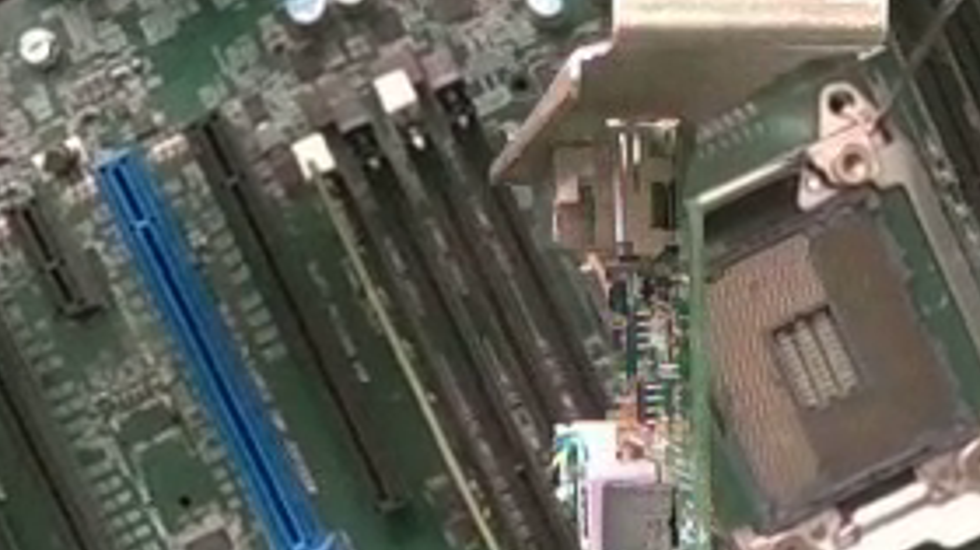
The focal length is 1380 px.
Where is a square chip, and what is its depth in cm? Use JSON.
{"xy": [834, 383], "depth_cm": 29.5}
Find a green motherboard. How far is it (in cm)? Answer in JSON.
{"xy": [250, 15], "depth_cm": 28.9}
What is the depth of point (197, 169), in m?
0.29
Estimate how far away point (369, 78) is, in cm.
28.9
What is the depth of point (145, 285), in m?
0.29
